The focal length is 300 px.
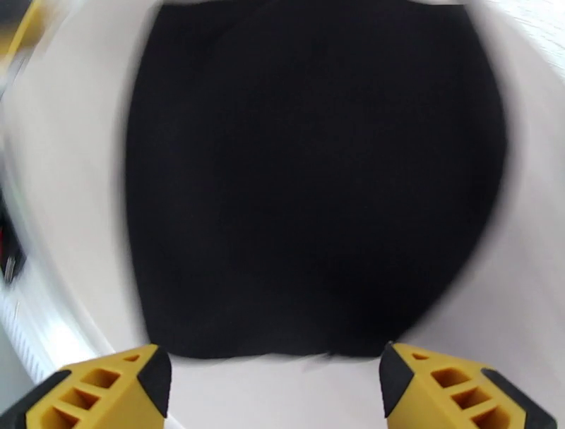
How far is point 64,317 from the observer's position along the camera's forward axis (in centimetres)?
22.9

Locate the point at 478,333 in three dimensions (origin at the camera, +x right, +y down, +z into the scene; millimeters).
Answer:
(178, 103, 202)

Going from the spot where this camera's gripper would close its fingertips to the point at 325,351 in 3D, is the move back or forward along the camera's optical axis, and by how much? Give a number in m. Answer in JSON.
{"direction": "forward", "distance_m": 0.122}

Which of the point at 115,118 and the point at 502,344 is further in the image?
the point at 115,118

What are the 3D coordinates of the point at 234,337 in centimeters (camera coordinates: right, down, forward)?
(-3.5, 9.4, 21.8)

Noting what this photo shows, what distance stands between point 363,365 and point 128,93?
0.342 meters

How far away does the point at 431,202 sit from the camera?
0.223m

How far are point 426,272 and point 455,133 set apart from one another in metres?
0.131

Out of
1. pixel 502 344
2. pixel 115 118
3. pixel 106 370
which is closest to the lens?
pixel 106 370

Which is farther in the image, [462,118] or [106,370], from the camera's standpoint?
[462,118]

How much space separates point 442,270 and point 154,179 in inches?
10.15

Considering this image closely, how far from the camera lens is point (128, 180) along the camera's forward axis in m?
0.247

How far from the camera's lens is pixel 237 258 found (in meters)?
0.228

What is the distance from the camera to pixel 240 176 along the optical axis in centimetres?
23.8

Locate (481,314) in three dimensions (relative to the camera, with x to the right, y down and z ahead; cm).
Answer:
(18.0, 8.6, 20.5)

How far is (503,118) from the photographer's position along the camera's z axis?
23.4 centimetres

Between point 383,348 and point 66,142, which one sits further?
point 66,142

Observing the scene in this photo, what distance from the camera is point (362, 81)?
24.5 centimetres

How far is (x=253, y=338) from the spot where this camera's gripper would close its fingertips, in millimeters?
136

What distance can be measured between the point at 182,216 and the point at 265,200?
0.070 m

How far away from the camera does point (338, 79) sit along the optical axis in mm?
247

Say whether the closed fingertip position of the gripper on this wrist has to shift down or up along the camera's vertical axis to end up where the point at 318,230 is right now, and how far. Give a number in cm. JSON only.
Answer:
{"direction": "up", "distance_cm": 3.9}

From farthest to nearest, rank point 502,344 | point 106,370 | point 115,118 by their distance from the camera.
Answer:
point 115,118, point 502,344, point 106,370

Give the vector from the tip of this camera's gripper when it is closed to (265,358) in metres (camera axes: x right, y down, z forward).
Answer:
(-0.013, 0.060, 0.124)

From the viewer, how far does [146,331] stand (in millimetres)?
223

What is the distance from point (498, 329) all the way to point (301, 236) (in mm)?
210

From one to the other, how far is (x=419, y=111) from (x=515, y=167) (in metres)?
0.124
